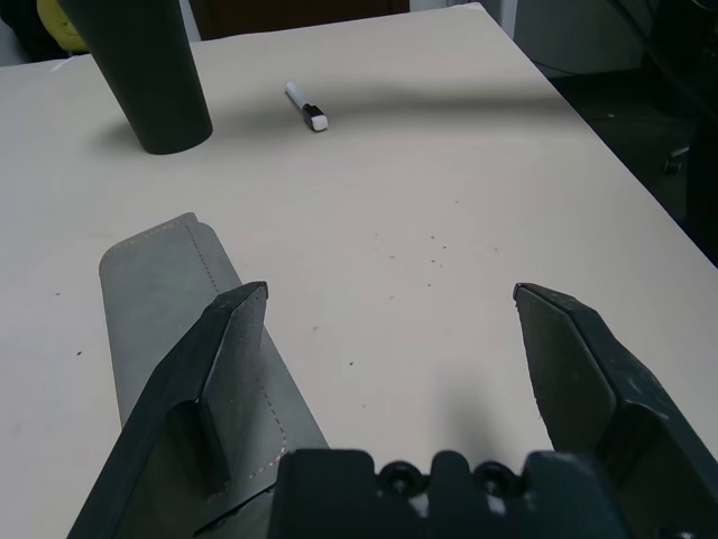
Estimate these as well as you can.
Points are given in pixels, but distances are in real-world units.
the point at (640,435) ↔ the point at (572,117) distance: 30.0 cm
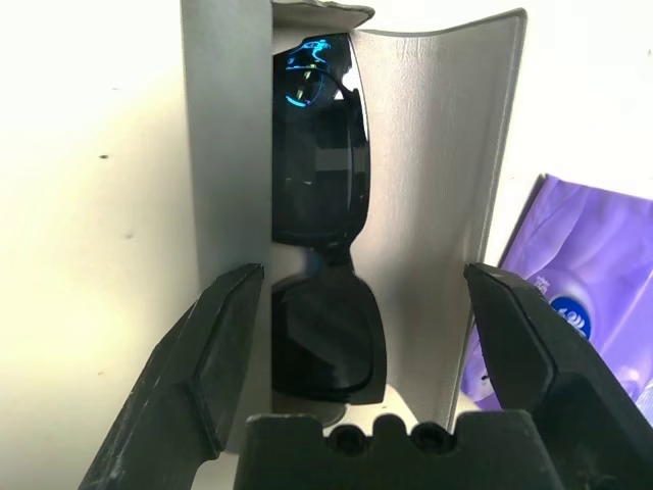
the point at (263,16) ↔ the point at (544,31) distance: 13.5 cm
